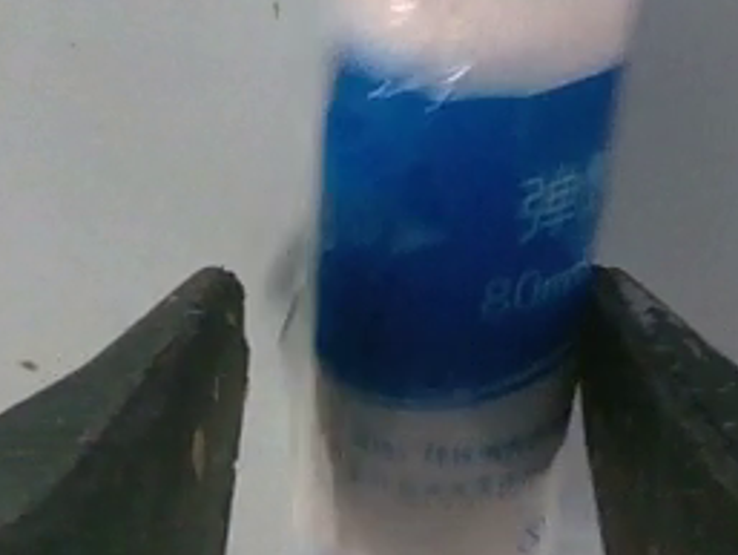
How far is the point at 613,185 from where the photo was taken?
0.151m

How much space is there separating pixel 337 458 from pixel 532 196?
3.9 cm

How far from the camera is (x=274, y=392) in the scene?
16.7cm

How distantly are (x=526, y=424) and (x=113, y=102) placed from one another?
0.203ft

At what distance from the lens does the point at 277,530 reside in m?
0.177

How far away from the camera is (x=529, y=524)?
0.461 ft

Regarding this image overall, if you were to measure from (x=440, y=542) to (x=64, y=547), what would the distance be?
2.57 inches

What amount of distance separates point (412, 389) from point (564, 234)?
0.022 m

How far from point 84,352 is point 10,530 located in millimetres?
90

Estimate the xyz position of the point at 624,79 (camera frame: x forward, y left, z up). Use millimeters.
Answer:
(145, -30, 24)

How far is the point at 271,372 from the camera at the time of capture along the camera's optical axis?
6.50 inches

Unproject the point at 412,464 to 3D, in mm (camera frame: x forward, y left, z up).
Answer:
(130, -5, -19)

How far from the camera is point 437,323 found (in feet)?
0.396

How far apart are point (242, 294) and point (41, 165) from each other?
0.101 ft

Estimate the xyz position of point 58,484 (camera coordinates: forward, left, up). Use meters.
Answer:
(0.086, 0.021, -0.014)

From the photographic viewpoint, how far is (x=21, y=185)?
6.06 inches

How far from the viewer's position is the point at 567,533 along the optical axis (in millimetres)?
175

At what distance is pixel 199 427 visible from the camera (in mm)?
121
